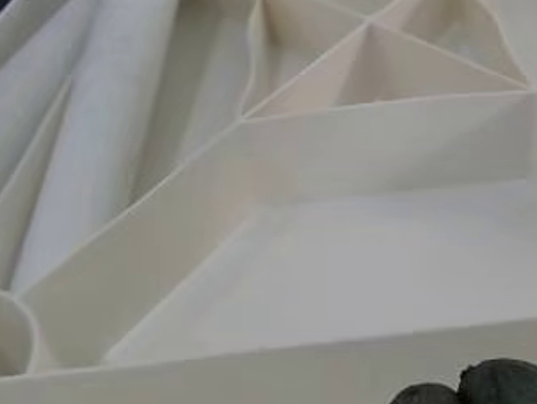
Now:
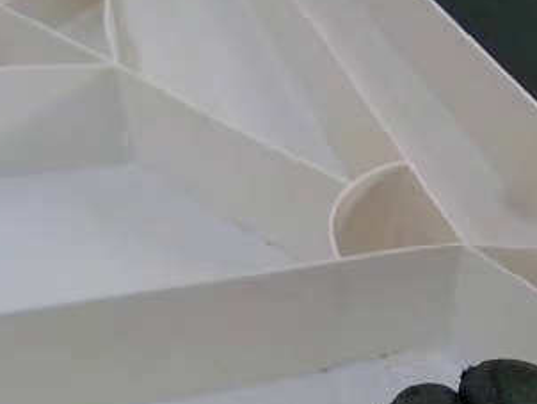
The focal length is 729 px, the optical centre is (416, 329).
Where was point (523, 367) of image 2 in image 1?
on the gripper
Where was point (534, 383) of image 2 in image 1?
on the gripper
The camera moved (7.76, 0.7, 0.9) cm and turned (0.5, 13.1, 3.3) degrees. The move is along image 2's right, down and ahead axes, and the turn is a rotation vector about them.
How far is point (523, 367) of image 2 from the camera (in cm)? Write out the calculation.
Match in image 1: it moves with the camera, so can't triangulate
Depth: about 9.8 cm
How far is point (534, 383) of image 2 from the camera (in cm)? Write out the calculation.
Match in image 1: it moves with the camera, so can't triangulate
Depth: about 9.1 cm
